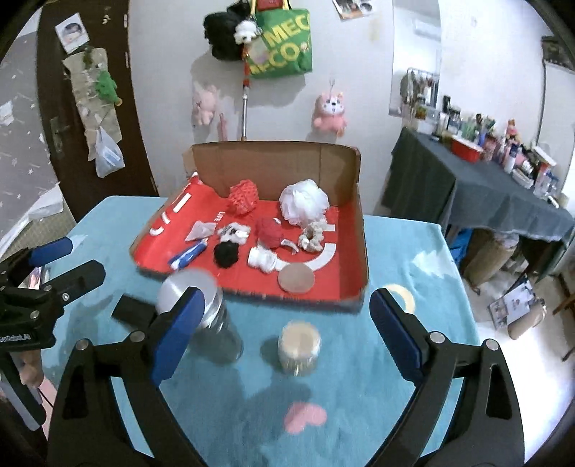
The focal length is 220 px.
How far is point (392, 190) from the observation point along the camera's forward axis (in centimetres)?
121.2

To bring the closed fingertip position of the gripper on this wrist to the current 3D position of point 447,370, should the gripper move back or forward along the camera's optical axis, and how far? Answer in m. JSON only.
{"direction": "back", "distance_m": 0.084}

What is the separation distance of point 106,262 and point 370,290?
0.50m

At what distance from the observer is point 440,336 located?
6.2 centimetres

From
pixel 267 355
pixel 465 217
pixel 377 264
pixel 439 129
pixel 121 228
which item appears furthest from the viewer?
pixel 439 129

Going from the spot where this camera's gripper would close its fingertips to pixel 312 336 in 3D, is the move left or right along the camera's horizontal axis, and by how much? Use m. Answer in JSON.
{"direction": "right", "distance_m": 0.023}

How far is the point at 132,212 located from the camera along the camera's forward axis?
1.609ft

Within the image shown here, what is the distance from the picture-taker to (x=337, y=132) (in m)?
1.11

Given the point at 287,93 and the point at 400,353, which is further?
the point at 287,93

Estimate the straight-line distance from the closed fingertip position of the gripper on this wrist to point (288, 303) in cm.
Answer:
16.3

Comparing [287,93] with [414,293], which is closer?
[414,293]

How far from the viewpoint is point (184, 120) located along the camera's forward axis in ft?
4.17

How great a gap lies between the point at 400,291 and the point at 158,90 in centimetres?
172.3

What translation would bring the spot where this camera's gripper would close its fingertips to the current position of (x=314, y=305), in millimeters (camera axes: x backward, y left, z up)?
(-141, -36, -61)

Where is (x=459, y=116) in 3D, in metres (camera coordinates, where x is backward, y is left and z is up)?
(-0.735, -0.864, 0.559)

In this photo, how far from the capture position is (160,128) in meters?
1.33

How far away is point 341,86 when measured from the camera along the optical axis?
99.2 centimetres

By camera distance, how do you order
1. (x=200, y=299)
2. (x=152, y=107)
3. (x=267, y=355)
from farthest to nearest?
(x=152, y=107), (x=267, y=355), (x=200, y=299)

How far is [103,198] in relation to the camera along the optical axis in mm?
1102

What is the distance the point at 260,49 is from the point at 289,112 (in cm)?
42.9

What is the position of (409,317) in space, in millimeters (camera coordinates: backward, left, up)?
(-78, -52, -37)

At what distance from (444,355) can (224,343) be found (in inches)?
7.75

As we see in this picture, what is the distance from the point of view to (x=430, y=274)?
0.32 metres

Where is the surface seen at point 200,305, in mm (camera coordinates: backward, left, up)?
(-106, 45, -40)

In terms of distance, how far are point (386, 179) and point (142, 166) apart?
1.81 m

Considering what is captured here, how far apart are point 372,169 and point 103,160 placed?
65.84 inches

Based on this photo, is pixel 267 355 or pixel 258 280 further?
pixel 258 280
